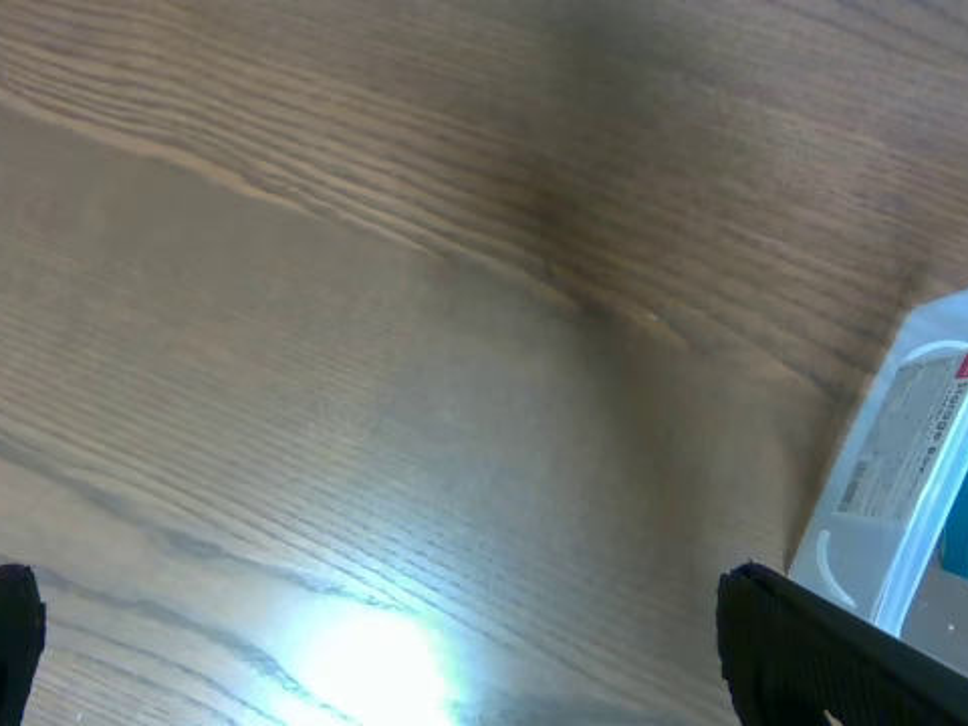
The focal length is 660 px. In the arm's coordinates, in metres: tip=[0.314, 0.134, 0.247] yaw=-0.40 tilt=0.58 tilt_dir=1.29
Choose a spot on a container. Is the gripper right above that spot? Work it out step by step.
Container: pixel (956, 380)
Where the gripper would land: (432, 485)
Gap right in the image ≈ 0.221 m
Gap up in the image ≈ 0.050 m
Image right, in the arm's axes = (cos(yaw), sin(yaw)) = (cos(-0.40), sin(-0.40)) = (0.921, -0.389)
Image up, in the arm's axes = (-sin(yaw), cos(yaw)) = (0.389, 0.921)
Move = gap right * image right + gap up * image up = 0.221 * (0.921, -0.389) + 0.050 * (0.389, 0.921) = (0.223, -0.040) m
Goal = tip + move = (0.314, 0.134) + (0.223, -0.040) = (0.537, 0.094) m
Length of the move = sqrt(0.223^2 + (-0.040)^2) = 0.227 m
Lined up (within 0.02 m)? 0.227 >= 0.02, so no
